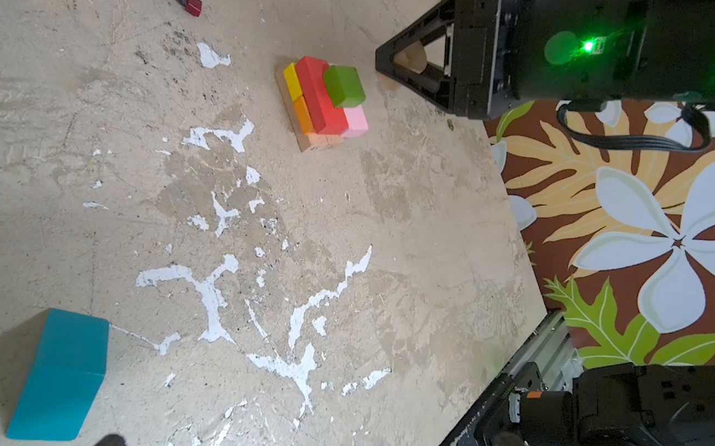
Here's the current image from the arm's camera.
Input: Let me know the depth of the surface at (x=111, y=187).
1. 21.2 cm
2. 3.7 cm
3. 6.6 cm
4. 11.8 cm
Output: 1
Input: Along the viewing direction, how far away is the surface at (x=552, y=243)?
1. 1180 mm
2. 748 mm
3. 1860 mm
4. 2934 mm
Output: 2
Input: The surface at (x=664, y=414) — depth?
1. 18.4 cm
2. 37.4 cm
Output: 2
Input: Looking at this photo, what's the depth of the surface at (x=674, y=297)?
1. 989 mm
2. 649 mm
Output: 2
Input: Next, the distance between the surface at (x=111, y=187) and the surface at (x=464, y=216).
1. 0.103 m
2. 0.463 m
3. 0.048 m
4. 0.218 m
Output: 2
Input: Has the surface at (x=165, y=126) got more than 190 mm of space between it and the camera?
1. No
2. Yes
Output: 2
